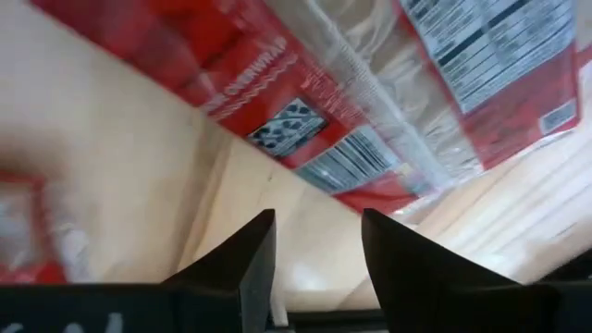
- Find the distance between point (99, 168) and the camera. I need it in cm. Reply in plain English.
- Along the camera's viewing axis, point (99, 168) is 10.8 cm out.
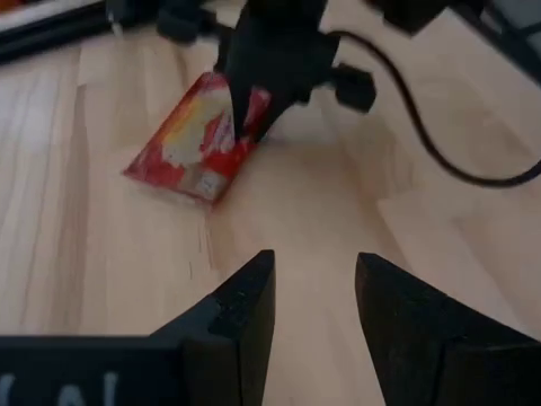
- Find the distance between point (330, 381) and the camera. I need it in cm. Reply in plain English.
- Along the camera's viewing axis, point (330, 381) is 22.9 cm out.
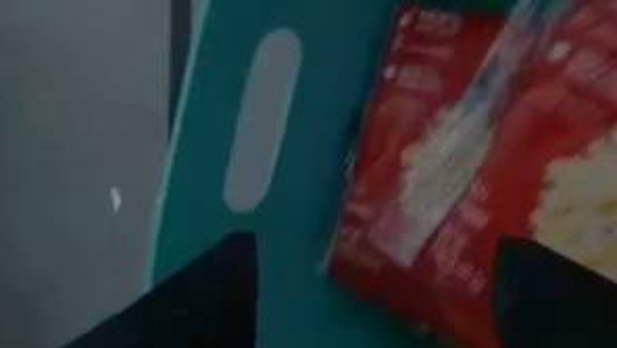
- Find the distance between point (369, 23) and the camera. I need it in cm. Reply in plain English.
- Along the camera's viewing axis, point (369, 23) is 22.9 cm out.
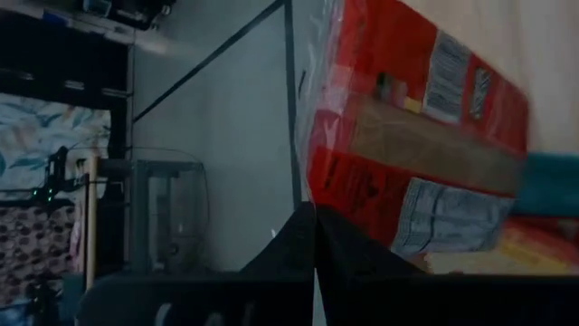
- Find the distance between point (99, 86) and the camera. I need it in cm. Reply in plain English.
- Along the camera's viewing axis, point (99, 86) is 358.5 cm out.
